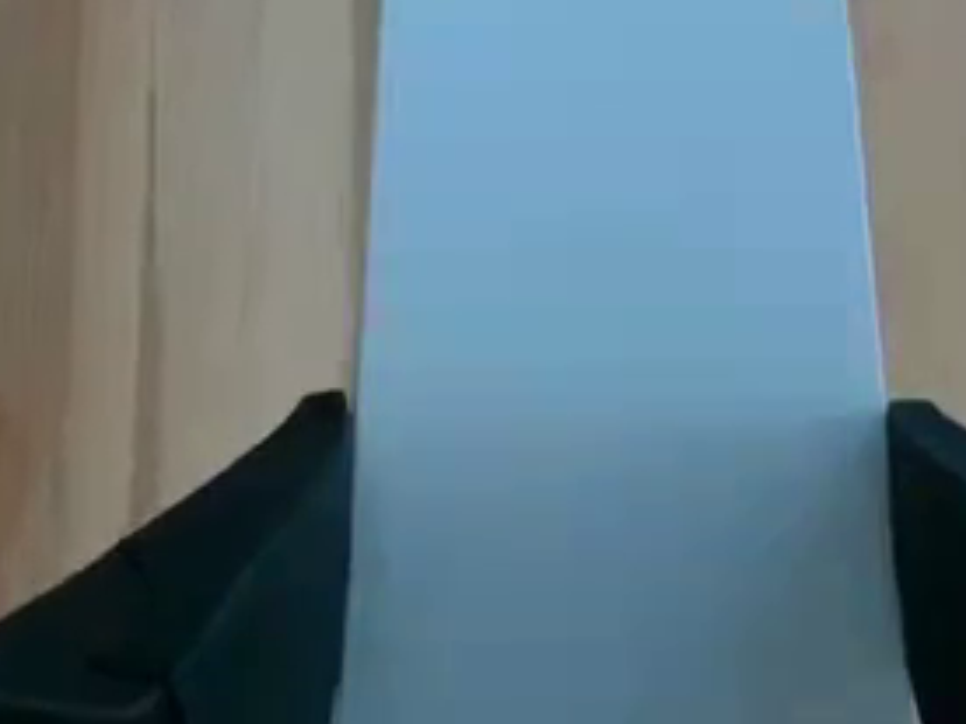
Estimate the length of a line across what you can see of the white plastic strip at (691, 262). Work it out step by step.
Real span ≈ 4.5 cm
Opposite edges: (369, 262), (869, 262)
Apparent span = 869 - 369 = 500 px
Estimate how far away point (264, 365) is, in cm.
22.9
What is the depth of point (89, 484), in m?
0.22
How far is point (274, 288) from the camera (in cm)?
23.3
